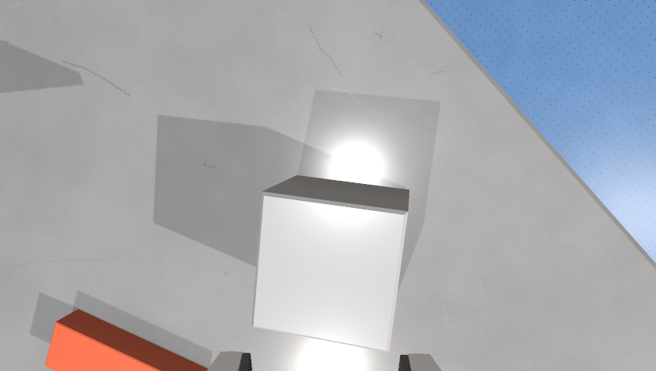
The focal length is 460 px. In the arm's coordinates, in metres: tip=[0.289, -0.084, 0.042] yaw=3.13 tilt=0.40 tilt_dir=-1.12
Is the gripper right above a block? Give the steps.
Block: pixel (329, 260)
Going straight down, the gripper lands at: (364, 255)
Gap right in the picture ≈ -0.011 m
Gap up in the picture ≈ -0.002 m
Picture right, in the arm's axes = (cos(yaw), sin(yaw)) = (cos(3.13), sin(3.13)) = (-1.000, 0.012)
Picture up, in the arm's axes = (-sin(yaw), cos(yaw)) = (-0.012, -1.000)
Move = gap right * picture right + gap up * picture up = -0.011 * (-1.000, 0.012) + (-0.002) * (-0.012, -1.000) = (0.011, 0.002) m
Target = tip + move = (0.289, -0.084) + (0.011, 0.002) = (0.300, -0.082) m
Distance to move = sqrt(0.011^2 + 0.002^2) = 0.011 m
Lined up (within 0.02 m)? 0.011 < 0.02, so yes
